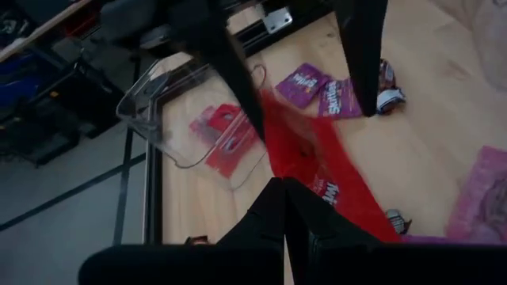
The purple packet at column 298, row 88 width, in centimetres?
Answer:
7 cm or so.
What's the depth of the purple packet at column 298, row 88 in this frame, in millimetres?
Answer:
It's roughly 421 mm from the lens.
